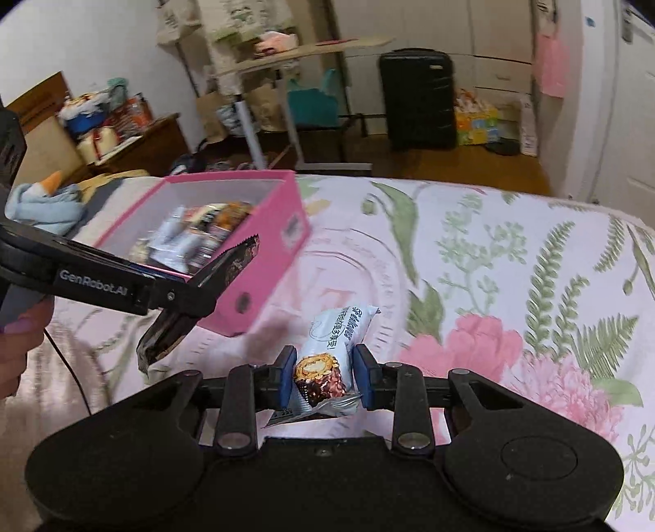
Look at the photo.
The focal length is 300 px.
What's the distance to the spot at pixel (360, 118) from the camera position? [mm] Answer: 1572 mm
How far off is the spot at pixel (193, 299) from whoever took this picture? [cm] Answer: 17.9 cm
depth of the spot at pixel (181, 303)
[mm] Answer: 168 mm
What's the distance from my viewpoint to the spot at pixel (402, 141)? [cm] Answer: 144.7 cm
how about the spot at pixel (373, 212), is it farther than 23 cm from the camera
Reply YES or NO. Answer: YES
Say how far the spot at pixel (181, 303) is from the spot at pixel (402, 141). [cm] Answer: 157.1 cm
